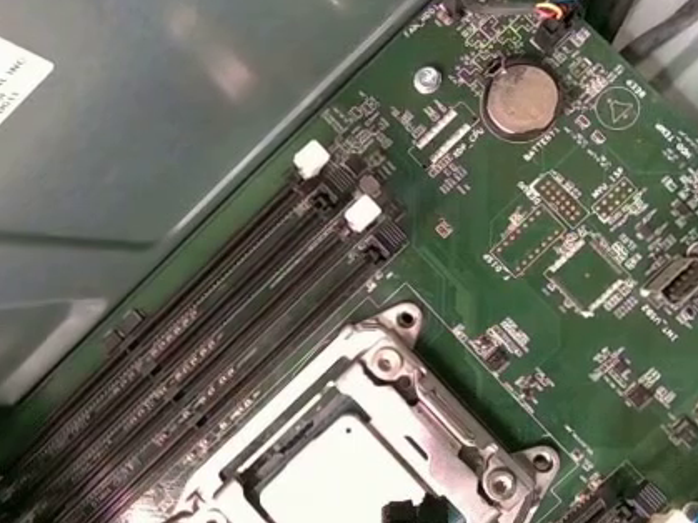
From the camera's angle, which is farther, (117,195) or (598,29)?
(598,29)

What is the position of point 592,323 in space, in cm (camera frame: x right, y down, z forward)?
(6.9, 1.8, 18.5)

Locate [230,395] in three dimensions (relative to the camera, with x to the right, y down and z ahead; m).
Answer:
(-0.035, 0.039, 0.195)

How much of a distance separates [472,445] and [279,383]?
0.058m

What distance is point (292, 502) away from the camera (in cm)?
18.8

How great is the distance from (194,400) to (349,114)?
0.097 m

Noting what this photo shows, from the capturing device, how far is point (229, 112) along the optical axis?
15.9cm

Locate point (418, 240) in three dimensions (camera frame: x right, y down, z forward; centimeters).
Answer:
(2.0, -0.6, 19.1)

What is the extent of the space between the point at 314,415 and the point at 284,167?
0.073 m

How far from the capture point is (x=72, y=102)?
0.108 meters

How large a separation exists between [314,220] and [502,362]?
0.067 m

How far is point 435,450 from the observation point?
18.3 centimetres

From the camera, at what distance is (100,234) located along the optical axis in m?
0.158

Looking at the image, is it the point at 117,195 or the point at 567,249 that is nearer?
the point at 117,195

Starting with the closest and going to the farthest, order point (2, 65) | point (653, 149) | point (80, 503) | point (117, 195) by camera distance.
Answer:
point (2, 65), point (117, 195), point (653, 149), point (80, 503)

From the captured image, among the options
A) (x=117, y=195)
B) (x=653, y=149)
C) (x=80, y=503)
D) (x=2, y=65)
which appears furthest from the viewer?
(x=80, y=503)

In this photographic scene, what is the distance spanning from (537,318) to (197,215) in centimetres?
10.3

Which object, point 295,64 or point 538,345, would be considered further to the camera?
point 538,345

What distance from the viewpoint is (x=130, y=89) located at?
4.66 inches

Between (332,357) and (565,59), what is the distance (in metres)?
0.109

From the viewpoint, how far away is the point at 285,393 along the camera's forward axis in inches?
7.68

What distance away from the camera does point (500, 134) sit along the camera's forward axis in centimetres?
18.7

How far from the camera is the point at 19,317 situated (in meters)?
0.167
